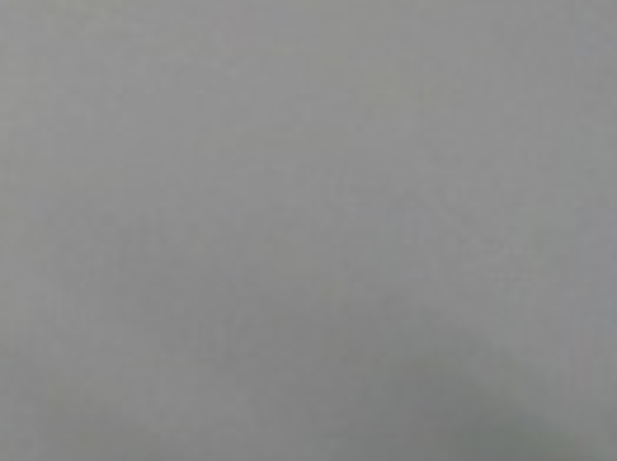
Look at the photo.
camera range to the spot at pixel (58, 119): 8in
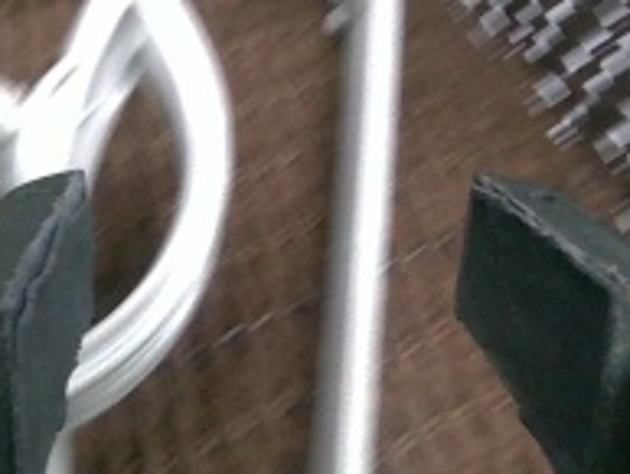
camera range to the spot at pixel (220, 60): 11in
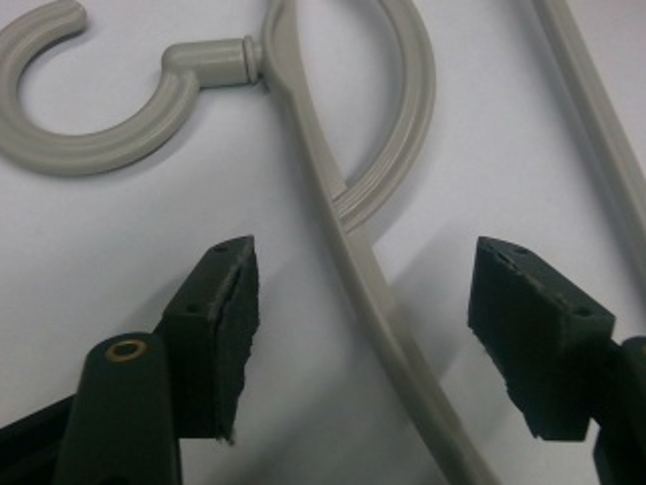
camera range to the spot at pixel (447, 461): 4in
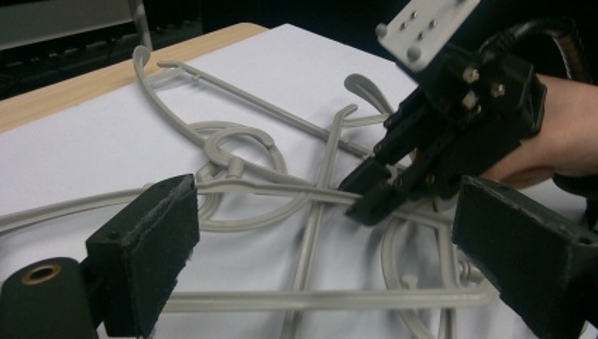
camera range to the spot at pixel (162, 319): 7in
